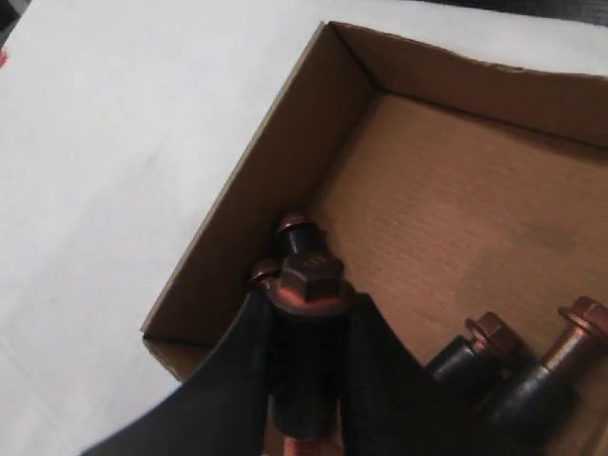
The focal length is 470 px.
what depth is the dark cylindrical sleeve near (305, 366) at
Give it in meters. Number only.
0.113
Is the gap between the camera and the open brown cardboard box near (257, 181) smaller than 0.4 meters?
Yes
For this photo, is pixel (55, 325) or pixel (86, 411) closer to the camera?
pixel (86, 411)
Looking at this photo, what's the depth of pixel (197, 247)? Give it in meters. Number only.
0.188
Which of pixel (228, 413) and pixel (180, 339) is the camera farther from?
pixel (180, 339)
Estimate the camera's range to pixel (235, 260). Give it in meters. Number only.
0.204
